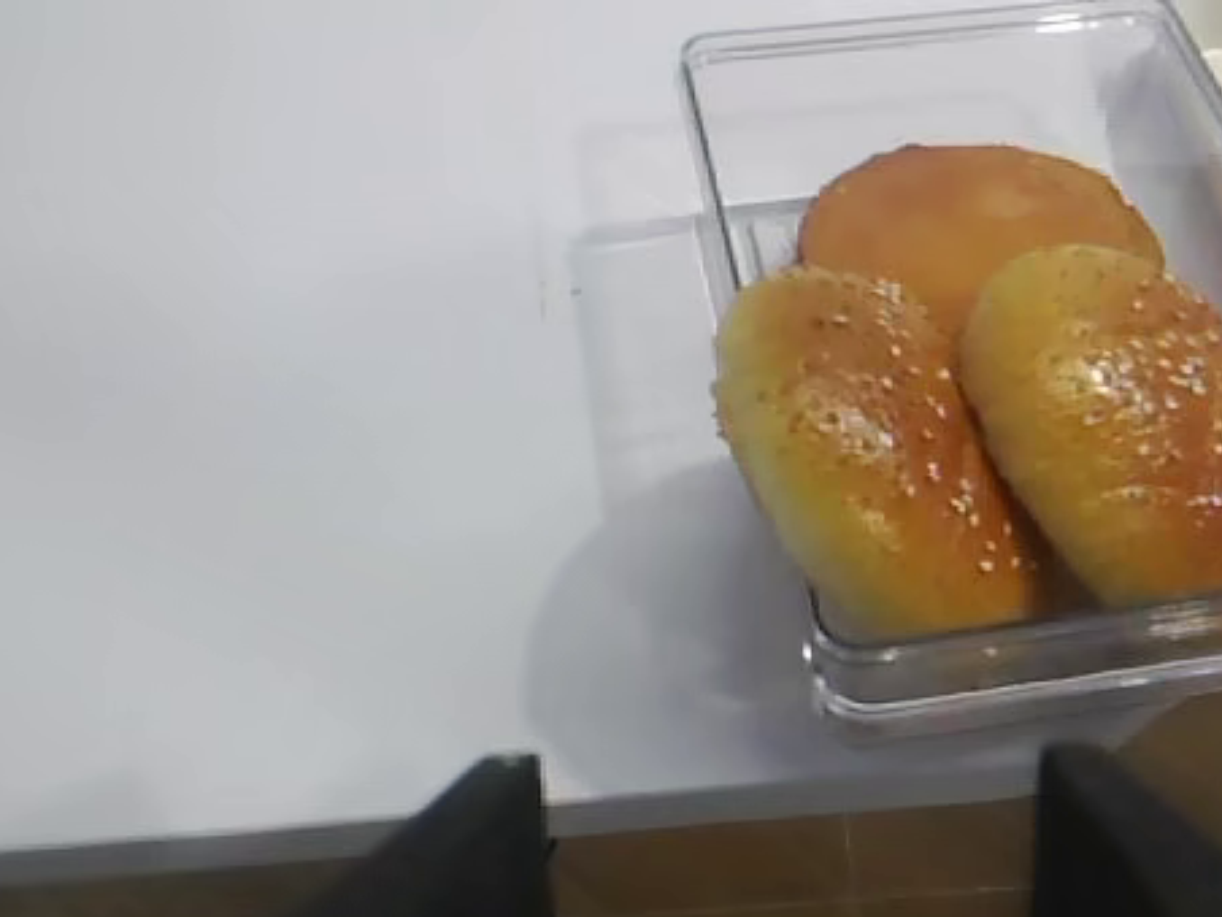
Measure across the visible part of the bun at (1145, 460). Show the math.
True size ≈ 7.9 cm
Edges: (1053, 249), (1202, 591)
Apparent size = sqrt((1202 - 1053)^2 + (591 - 249)^2) = 373 px
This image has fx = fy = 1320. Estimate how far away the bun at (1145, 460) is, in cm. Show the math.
Depth = focal length * true size / apparent size = 1320 * 7.9 / 373 = 28.0 cm
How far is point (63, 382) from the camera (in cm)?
34.5
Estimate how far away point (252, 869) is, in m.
0.298
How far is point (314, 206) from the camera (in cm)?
38.3
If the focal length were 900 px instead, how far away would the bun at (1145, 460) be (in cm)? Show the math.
Depth = focal length * true size / apparent size = 900 * 7.9 / 373 = 19.1 cm
